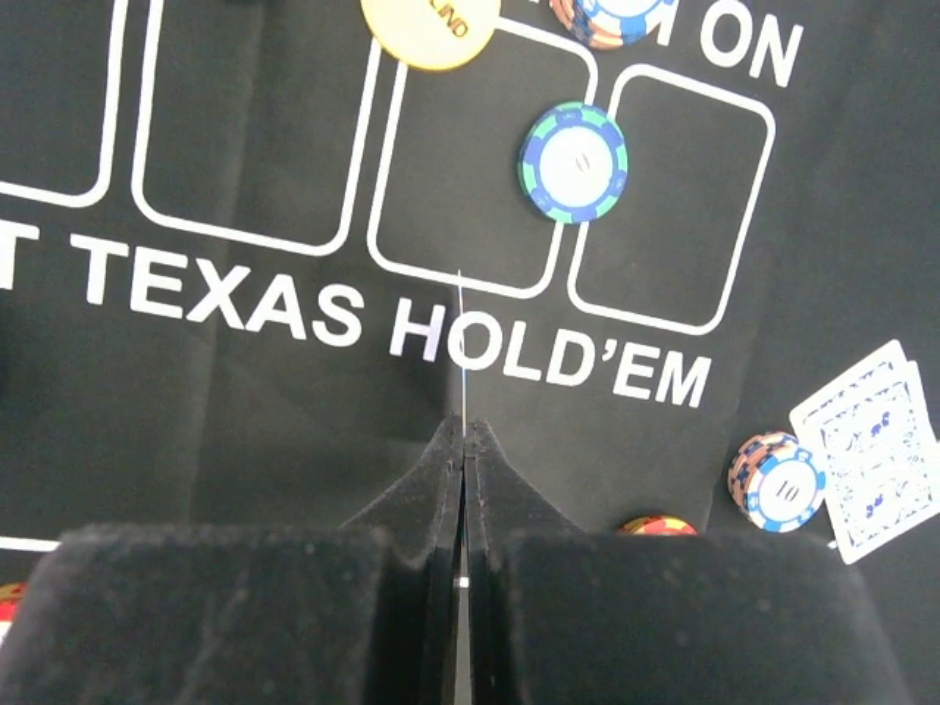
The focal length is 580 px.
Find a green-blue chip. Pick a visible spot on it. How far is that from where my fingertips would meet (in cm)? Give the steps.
Where the fingertips would meet: at (464, 435), depth ≈ 14.9 cm
Green-blue chip: at (573, 159), depth ≈ 20.7 cm
Forward = object depth − fingertip depth = 20.7 − 14.9 = 5.8 cm
Right of the fingertips ≈ 3.8 cm
Down from the fingertips ≈ -9.1 cm
Total distance = √(forward² + right² + down²) = √(5.8² + 3.8² + (-9.1)²) = 11.4 cm
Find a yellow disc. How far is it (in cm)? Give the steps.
Position in the image: (431, 27)
Edge pixels: (373, 35), (492, 35)
Size in pixels = 492 − 373 = 119 px
Real size ≈ 4.1 cm
Depth = focal length × real size ÷ size in pixels = 580 × 4.1 ÷ 119 = 20.0 cm
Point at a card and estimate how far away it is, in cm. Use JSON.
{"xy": [870, 453], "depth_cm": 27.5}
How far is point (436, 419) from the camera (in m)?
0.23
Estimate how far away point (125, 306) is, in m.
0.20
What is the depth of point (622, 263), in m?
0.23
